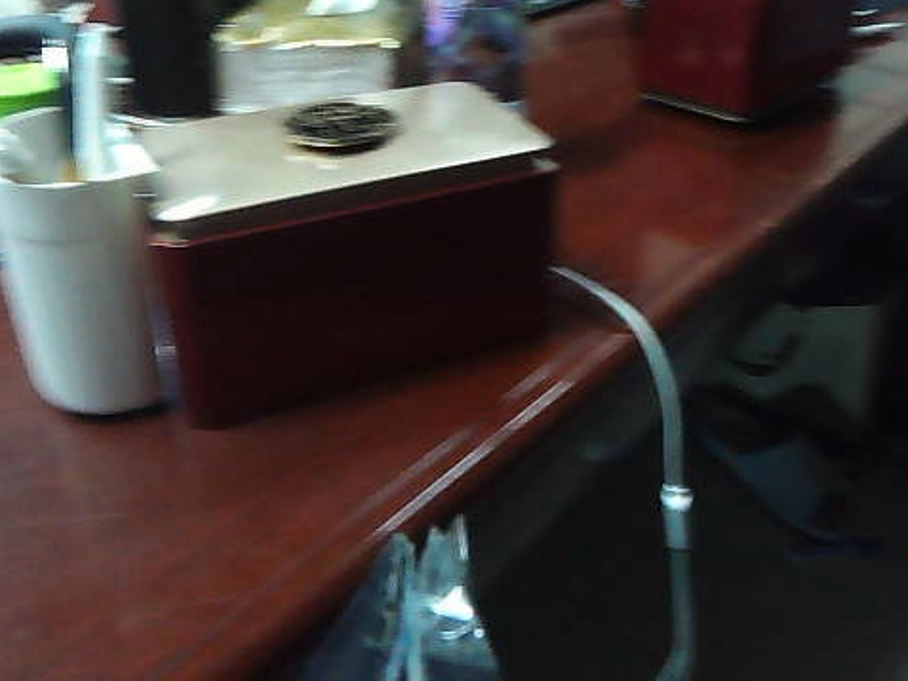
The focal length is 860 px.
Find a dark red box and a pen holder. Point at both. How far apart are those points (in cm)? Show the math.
Dark red box: at (355, 269), depth ≈ 32.4 cm
Pen holder: at (67, 269), depth ≈ 30.3 cm
Difference in the image plane ≈ 9.6 cm
Depth difference = 32.4 - 30.3 = 2.1 cm
Straight-line distance = √(difference in the image plane² + depth difference²) = √(9.6² + 2.1²) = 9.8 cm
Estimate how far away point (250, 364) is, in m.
0.322
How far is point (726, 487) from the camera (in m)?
1.305
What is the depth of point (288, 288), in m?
0.315
